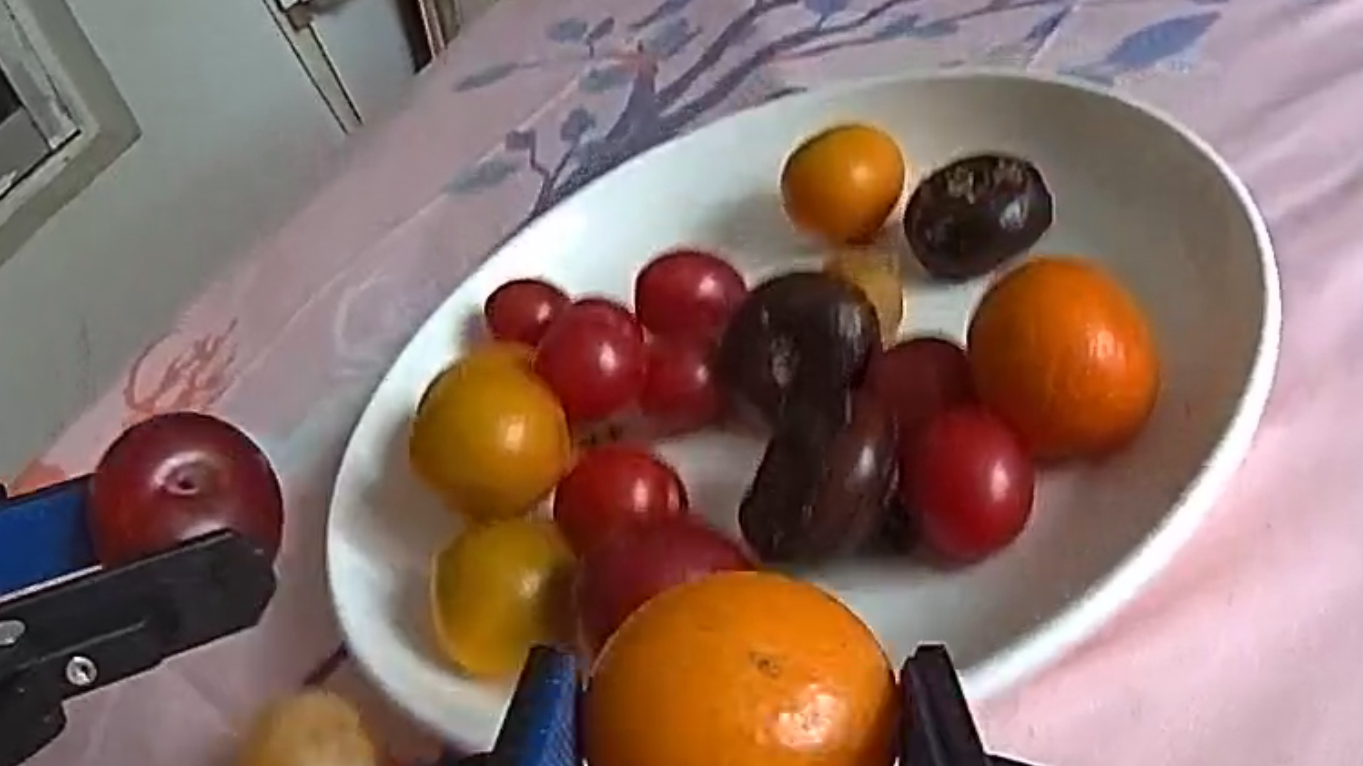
Reading the image from its top edge downward, does the dark fruit seen at (983,211) come before the red tomato seen at (963,464)?

Yes

After flipping this image so top swaps with bottom, is the red tomato seen at (963,464) on the right or left?

Right

Which side of the image, left or right, is farther from the white plate seen at (1145,195)?

Left

